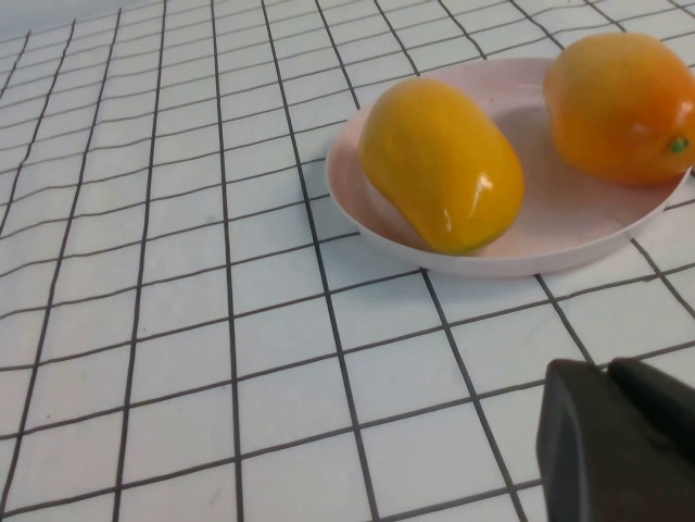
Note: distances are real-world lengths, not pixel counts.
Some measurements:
Point 336,177 and point 384,473 are 17.1 cm apart.
Point 654,109 appears at a camera distance of 28.1 cm.
In this image, the depth of point 421,413 is roughly 25.6 cm.
